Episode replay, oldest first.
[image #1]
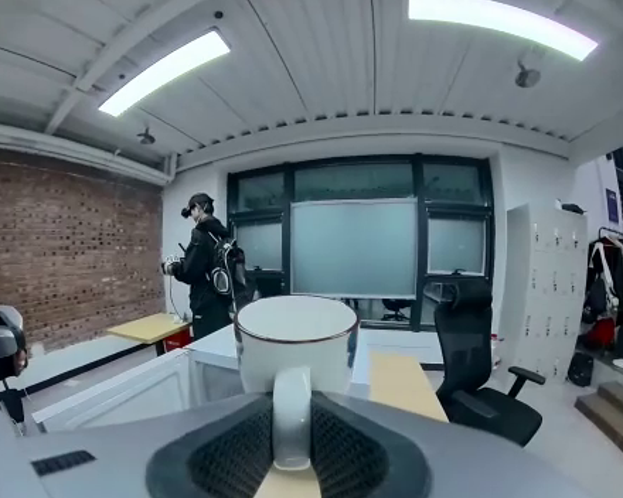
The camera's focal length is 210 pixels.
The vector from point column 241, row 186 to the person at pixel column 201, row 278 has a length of 7.5 ft.
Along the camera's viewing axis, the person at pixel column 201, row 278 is 4.5 ft out.
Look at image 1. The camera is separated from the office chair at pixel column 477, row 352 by 3.4 ft.
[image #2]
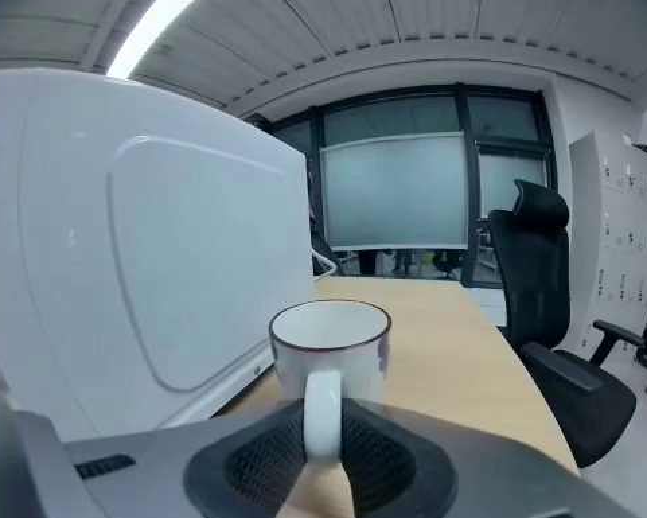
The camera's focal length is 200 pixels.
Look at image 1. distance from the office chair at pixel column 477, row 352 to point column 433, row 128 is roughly 8.3 ft
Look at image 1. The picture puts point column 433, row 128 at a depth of 7.7 ft.
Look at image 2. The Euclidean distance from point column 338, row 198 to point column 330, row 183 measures 0.7 ft.
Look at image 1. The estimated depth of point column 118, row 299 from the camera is 7.4 ft.
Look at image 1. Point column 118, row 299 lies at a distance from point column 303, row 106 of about 11.3 ft.
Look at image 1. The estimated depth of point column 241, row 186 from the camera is 10.8 ft.
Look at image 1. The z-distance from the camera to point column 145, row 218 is 9.2 ft.
